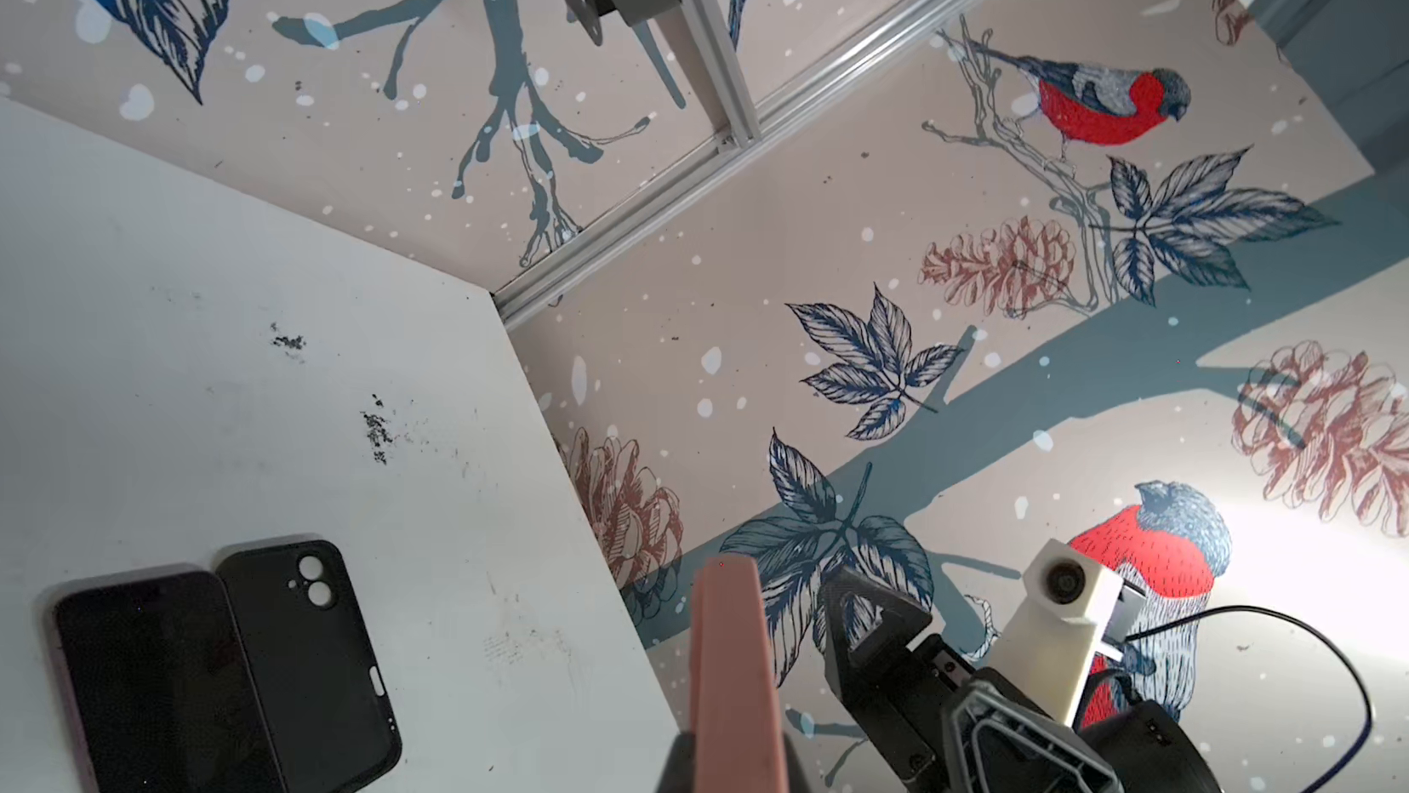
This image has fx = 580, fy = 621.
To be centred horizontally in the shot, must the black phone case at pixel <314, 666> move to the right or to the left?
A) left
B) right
B
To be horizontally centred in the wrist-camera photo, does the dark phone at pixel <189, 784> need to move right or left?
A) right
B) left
A
